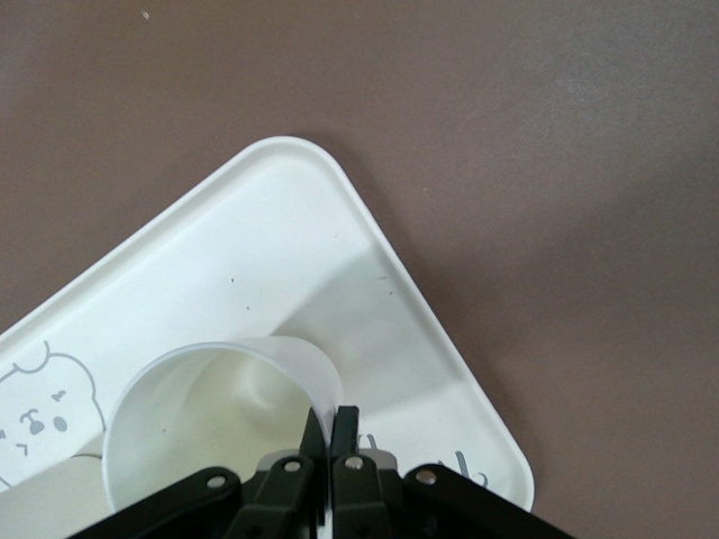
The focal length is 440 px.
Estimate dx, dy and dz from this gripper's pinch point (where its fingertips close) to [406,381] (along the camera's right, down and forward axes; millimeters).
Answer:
(32, -6, 49)

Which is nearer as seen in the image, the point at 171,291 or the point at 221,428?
the point at 221,428

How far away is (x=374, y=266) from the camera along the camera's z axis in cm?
20.8

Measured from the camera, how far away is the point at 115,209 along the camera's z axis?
0.232 meters

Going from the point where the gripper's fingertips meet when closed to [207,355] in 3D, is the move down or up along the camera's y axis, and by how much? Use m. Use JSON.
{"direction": "up", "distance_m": 0.026}

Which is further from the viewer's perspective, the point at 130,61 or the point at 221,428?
the point at 130,61

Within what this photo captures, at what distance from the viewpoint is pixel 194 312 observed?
0.229m

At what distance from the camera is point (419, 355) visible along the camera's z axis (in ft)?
0.689

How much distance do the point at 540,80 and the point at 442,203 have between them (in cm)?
6.8

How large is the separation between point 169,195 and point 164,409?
0.379 ft

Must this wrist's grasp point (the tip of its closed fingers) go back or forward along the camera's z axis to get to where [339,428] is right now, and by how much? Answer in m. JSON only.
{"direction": "back", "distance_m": 0.023}

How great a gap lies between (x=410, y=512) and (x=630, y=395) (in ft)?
0.477

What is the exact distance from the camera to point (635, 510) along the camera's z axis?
0.205m

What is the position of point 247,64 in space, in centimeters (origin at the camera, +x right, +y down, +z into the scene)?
(-5.6, -10.1, 21.0)

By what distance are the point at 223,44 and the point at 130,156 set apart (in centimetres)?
7.5

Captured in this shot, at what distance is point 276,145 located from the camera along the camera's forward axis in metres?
0.205

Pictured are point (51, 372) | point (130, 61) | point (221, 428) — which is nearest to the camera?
point (221, 428)

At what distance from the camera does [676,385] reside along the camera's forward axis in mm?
195

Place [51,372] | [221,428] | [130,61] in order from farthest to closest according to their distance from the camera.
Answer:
[51,372]
[130,61]
[221,428]

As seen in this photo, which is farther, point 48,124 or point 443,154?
point 48,124

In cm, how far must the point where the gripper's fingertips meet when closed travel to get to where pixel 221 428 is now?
5.8

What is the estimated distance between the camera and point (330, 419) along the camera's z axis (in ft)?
0.485

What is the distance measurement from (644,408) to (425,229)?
0.130 metres

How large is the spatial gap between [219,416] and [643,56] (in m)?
0.239

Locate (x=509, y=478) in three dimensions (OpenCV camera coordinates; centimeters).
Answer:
(7.1, 10.1, 20.9)

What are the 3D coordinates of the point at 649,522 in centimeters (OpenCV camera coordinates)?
(13.6, 11.9, 20.4)

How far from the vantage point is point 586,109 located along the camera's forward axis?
187mm
